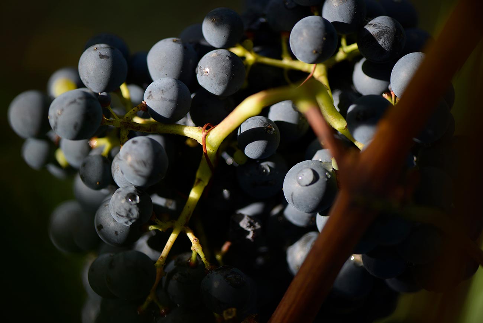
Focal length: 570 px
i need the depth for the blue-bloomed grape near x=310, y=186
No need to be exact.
6 inches
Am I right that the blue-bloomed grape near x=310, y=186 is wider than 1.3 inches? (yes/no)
No
